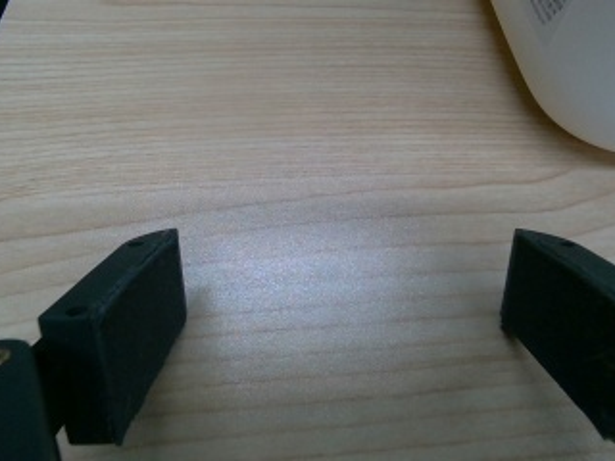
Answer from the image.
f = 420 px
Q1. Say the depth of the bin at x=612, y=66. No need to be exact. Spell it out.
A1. ten centimetres

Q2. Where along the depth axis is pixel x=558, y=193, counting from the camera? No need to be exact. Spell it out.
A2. twelve centimetres

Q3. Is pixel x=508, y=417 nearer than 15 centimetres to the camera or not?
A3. yes

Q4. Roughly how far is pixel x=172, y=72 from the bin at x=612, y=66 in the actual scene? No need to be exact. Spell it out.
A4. thirteen centimetres

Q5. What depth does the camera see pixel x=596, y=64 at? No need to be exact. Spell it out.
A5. ten centimetres

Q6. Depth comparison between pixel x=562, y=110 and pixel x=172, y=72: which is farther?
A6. pixel x=172, y=72

